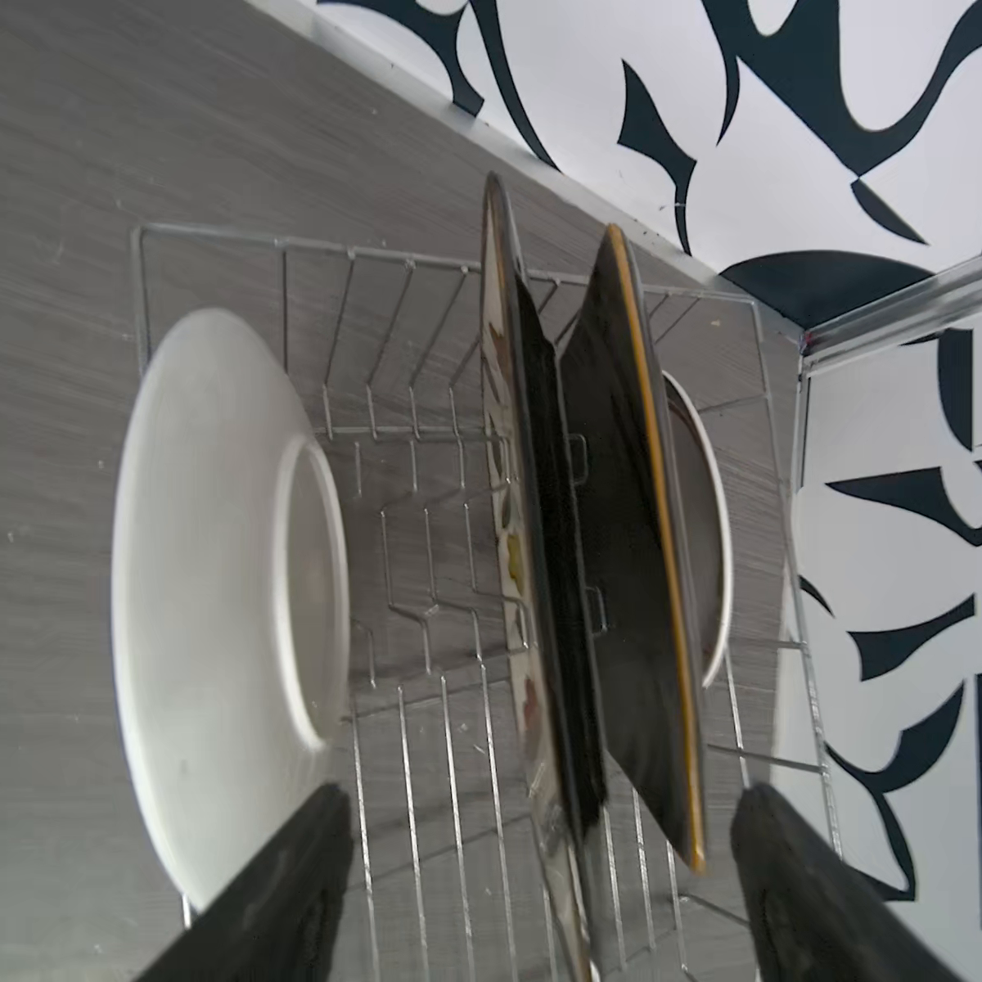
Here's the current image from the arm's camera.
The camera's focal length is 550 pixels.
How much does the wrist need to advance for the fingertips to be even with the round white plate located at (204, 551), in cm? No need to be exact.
6 cm.
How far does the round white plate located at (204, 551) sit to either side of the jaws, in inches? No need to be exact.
Left by 3 in.
